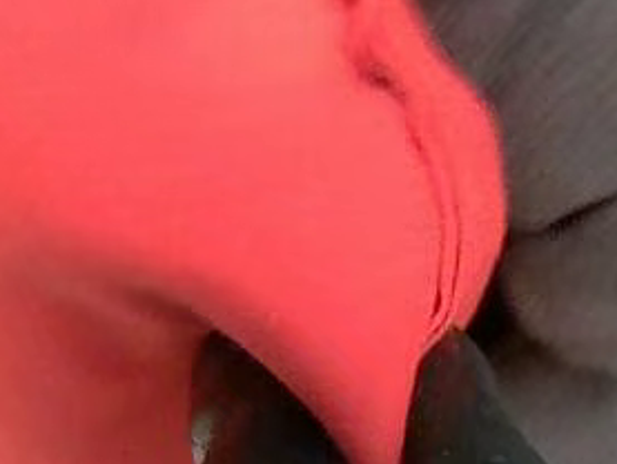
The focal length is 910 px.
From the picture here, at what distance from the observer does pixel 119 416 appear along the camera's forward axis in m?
0.098

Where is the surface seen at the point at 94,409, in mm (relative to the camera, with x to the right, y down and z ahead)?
(-24, 20, 100)

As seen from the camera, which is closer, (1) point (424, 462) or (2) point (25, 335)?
(1) point (424, 462)

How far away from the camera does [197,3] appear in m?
0.086

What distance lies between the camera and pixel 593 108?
14.4cm

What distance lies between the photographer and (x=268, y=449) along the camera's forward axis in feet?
0.201

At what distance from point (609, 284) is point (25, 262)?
11.7 cm

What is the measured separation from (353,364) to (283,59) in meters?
0.031

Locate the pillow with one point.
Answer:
(101, 121)

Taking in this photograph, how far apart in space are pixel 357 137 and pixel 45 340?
0.134 ft

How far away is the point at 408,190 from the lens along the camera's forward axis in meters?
0.079

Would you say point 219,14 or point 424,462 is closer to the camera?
point 424,462

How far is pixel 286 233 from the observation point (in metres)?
0.072

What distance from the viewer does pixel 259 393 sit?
0.065 meters

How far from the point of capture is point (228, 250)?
0.235 ft

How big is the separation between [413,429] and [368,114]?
3.0cm

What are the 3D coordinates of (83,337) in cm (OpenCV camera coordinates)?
(-2.3, 1.1, 9.0)
